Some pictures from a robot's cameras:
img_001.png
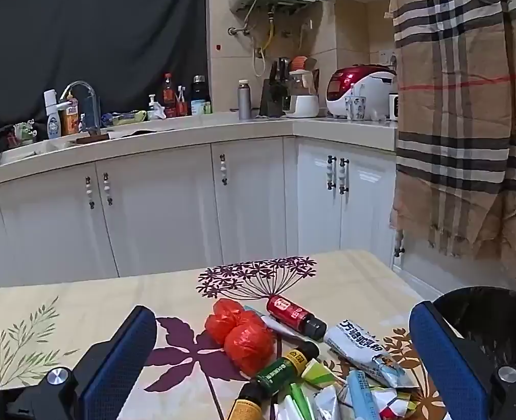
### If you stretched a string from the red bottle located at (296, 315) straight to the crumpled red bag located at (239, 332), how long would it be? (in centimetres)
About 7.4 centimetres, straight-line.

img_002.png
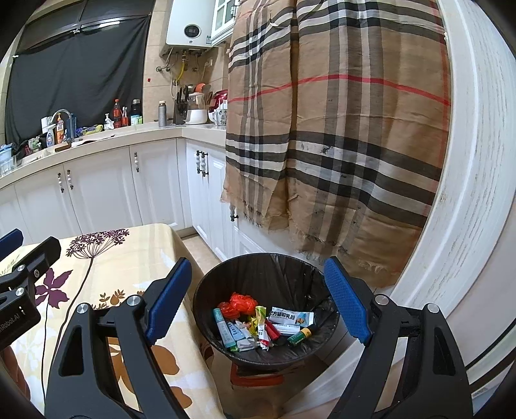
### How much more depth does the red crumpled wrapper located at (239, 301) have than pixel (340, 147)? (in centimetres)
by 10.7 centimetres

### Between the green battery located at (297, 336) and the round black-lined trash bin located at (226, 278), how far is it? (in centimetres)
It's about 20.4 centimetres.

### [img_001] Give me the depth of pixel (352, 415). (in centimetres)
20.3 centimetres or so.

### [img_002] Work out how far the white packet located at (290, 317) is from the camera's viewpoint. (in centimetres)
Estimated at 38.3 centimetres.

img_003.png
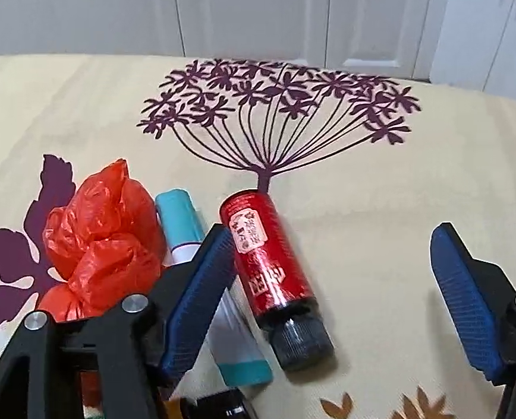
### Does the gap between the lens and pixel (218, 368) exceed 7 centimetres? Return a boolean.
true

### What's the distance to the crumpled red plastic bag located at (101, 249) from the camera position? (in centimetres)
11.8 centimetres from the camera.

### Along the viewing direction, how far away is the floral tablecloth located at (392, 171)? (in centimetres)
Depth: 17.3 centimetres.

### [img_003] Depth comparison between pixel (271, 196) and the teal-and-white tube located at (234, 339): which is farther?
Pixel (271, 196) is more distant.

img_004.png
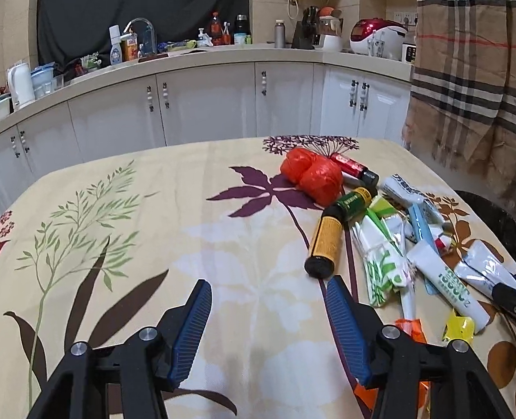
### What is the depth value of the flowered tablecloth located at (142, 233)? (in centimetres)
Estimated at 23.3 centimetres.

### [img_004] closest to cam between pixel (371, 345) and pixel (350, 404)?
That's pixel (371, 345).

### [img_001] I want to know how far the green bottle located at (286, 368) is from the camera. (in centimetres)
Roughly 24.1 centimetres from the viewpoint.

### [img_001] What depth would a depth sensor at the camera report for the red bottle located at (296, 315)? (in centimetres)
31.0 centimetres or so.

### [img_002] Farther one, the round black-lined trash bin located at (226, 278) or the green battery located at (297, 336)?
The round black-lined trash bin, it's more distant.

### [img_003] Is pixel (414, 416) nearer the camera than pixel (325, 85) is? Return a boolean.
true

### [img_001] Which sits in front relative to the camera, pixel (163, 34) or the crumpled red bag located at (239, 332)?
That's the crumpled red bag located at (239, 332).

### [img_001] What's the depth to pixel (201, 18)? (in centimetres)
About 151.5 centimetres from the camera.

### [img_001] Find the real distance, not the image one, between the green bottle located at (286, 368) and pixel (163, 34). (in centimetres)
Approximately 174.8 centimetres.

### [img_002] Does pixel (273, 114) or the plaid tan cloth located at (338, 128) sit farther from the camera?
It would be pixel (273, 114).

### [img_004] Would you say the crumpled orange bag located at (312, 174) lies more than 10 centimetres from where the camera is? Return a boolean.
true

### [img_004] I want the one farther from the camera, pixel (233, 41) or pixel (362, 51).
Pixel (233, 41) is deeper.

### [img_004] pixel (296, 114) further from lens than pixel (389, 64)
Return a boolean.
true

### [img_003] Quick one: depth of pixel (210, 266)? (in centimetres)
Somewhere near 10.2 centimetres.

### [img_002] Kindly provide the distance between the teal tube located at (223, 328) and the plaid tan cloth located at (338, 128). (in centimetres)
Roughly 43.3 centimetres in a straight line.

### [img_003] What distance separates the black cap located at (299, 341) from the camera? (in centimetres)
Around 11.7 centimetres.

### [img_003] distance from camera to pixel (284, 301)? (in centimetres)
I'd estimate 12.3 centimetres.

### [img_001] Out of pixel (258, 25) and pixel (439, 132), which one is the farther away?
Pixel (258, 25), by depth.

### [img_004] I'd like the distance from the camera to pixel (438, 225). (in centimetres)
Roughly 20.0 centimetres from the viewpoint.

